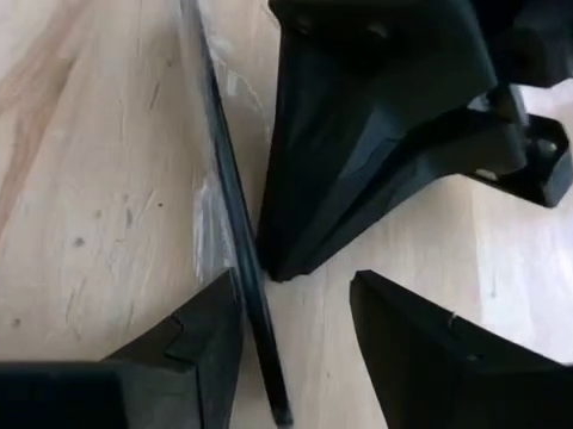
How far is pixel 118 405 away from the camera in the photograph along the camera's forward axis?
0.034 metres

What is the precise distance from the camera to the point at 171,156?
3.82 inches

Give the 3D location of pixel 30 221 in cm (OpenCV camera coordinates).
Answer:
(-5.2, 0.1, 7.5)

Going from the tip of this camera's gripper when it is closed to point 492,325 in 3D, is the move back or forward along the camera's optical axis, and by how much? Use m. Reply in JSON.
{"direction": "forward", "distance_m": 0.066}

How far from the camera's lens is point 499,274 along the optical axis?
0.193 metres

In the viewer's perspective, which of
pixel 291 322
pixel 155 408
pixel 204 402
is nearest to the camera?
pixel 155 408

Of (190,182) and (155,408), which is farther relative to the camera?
(190,182)

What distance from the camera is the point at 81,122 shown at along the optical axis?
0.084 metres

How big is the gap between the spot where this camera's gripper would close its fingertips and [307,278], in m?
0.008

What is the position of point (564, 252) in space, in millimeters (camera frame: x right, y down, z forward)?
(173, 24, 253)

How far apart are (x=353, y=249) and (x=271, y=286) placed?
0.036 metres

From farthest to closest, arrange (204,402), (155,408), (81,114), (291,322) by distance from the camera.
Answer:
1. (291,322)
2. (81,114)
3. (204,402)
4. (155,408)

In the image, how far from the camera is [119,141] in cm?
8.9

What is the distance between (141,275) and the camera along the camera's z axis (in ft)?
0.278

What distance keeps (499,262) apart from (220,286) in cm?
16.0

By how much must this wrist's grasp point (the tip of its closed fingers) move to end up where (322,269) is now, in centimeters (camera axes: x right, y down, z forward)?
(0.9, -0.2, 1.2)

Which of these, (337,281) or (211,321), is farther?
(337,281)

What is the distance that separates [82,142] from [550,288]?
0.820ft

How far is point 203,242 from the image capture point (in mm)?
98

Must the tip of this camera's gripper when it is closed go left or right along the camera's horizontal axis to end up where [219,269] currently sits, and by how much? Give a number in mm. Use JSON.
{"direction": "left", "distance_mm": 20}

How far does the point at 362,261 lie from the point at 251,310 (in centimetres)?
5.1

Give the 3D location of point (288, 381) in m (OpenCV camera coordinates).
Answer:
(0.000, 0.045, 0.103)

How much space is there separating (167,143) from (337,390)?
0.276 feet

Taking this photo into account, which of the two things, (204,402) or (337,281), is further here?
(337,281)

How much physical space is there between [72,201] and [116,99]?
0.091ft

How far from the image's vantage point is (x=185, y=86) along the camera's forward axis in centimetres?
10.4

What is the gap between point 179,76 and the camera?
0.339 ft
